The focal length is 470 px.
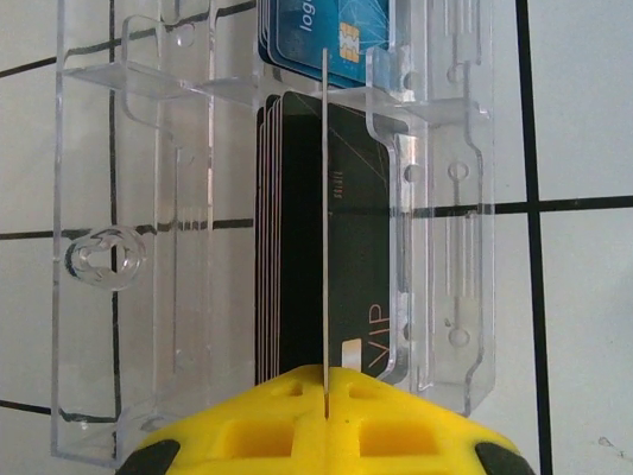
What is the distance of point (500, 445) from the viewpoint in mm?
64

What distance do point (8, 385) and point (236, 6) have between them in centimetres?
25.1

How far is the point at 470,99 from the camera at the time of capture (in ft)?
0.562

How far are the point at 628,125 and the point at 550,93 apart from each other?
2.7cm

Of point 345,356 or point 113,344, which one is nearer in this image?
point 345,356

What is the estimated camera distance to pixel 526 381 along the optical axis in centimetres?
16.6

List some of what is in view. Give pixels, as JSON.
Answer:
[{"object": "thin credit card", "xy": [326, 210]}, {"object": "clear plastic box", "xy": [118, 172]}]

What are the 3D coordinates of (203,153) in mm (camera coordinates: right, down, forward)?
(-53, -40, 221)

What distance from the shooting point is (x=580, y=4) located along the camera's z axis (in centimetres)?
15.8

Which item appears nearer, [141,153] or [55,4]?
[141,153]

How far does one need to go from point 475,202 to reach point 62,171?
0.721ft

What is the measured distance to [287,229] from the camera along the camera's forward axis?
0.398ft

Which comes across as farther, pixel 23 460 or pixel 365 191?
pixel 23 460

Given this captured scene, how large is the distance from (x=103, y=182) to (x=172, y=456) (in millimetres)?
216

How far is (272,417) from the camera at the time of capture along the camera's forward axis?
7.2cm

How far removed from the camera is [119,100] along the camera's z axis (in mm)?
243

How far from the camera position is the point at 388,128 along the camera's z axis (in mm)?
152

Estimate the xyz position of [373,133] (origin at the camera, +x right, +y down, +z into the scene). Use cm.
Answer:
(1.7, -3.1, 14.1)
